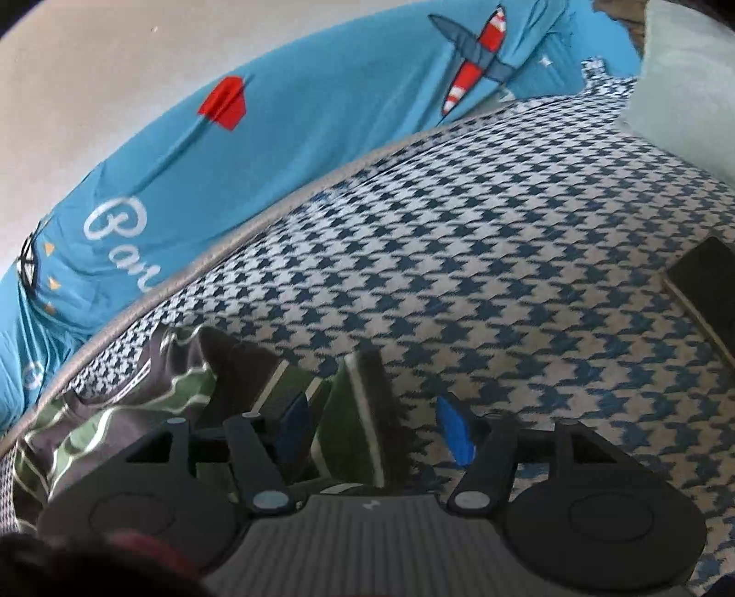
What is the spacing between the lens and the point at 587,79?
1.132 ft

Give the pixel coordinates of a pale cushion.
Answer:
(680, 83)

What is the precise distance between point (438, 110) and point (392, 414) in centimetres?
34.2

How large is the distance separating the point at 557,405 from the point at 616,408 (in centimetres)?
3.2

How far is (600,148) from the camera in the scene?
0.787ft

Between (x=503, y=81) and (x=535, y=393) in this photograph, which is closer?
(x=535, y=393)

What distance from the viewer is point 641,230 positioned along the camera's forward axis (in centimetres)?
17.8

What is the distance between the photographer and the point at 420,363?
18.7 centimetres

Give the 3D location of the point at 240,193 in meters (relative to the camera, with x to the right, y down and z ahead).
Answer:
(-0.135, -0.130, 0.324)

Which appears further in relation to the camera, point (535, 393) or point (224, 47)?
point (224, 47)

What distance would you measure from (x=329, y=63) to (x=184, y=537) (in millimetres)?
397

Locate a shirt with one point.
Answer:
(363, 413)

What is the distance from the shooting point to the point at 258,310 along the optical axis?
25.6cm

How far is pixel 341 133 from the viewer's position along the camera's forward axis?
32.8 centimetres

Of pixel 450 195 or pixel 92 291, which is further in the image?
pixel 92 291

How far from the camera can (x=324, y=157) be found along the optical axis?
334mm

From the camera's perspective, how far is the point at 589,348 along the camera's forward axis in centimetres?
15.5

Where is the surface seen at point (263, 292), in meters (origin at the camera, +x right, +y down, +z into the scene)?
(-0.085, -0.021, 0.267)

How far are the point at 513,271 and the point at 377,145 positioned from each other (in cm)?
22.9
